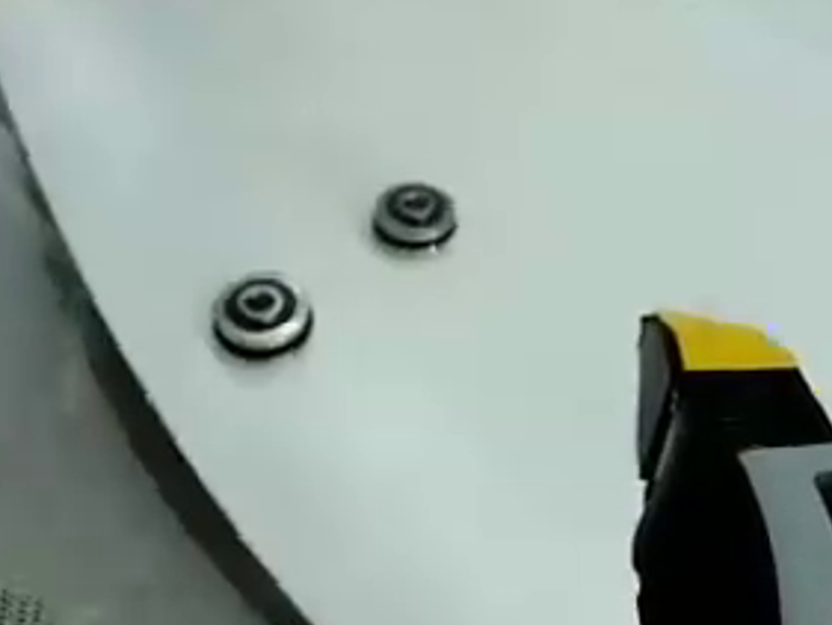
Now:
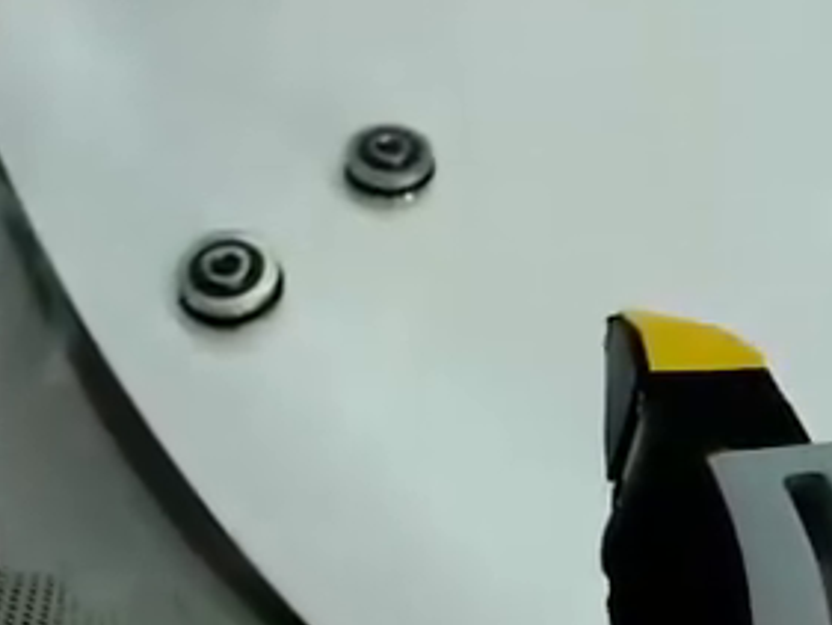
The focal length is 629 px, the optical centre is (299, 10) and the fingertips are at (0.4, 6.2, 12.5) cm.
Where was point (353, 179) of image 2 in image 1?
[381, 231]
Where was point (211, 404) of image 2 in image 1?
[241, 430]
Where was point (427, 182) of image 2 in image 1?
[450, 236]
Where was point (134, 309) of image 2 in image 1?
[171, 340]
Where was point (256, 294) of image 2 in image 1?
[287, 330]
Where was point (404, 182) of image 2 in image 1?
[428, 235]
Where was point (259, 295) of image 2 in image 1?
[290, 331]
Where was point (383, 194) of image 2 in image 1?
[408, 246]
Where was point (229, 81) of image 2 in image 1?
[263, 132]
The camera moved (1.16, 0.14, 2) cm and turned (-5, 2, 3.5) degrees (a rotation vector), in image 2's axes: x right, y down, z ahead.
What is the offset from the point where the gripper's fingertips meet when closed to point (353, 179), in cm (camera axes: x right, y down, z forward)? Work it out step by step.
Same point in image 1: (381, 231)
Lens distortion: too large to triangulate
Depth ≈ 29.1 cm
Right of the camera ≈ 2.6 cm
Down from the camera ≈ 8.0 cm
From the fingertips = (right, down, depth) − fingertips = (2.6, 8.0, 29.1) − (0.4, 6.2, 12.5) = (2.2, 1.8, 16.6) cm
Between the fingers? no
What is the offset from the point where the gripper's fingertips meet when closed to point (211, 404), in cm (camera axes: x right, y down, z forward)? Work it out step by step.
Same point in image 1: (241, 430)
Lens distortion: too large to triangulate
Depth ≈ 20.0 cm
Right of the camera ≈ -3.3 cm
Down from the camera ≈ 14.7 cm
From the fingertips = (right, down, depth) − fingertips = (-3.3, 14.7, 20.0) − (0.4, 6.2, 12.5) = (-3.7, 8.5, 7.5) cm
Between the fingers? no
